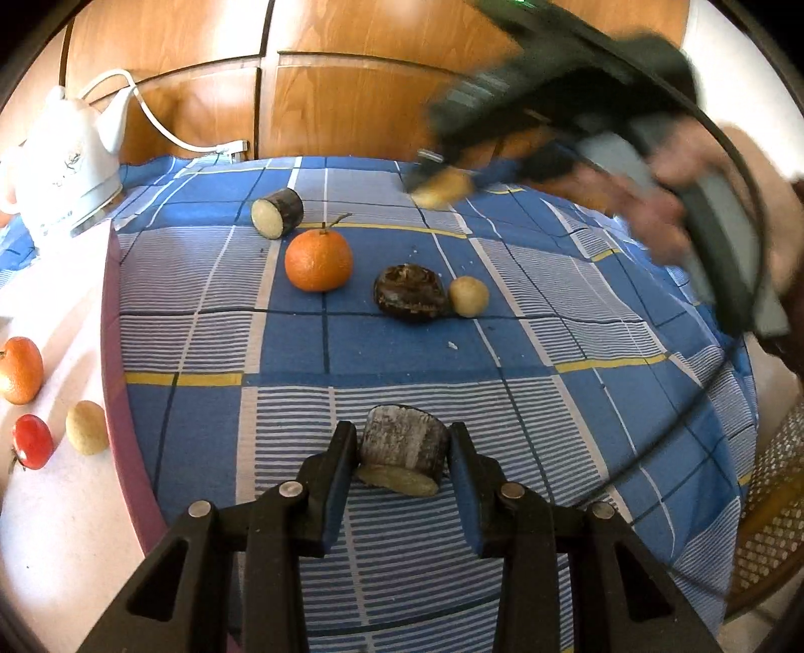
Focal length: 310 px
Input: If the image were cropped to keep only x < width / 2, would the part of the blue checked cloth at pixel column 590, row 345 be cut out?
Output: Yes.
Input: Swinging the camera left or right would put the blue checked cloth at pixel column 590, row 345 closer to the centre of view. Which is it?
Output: Right.
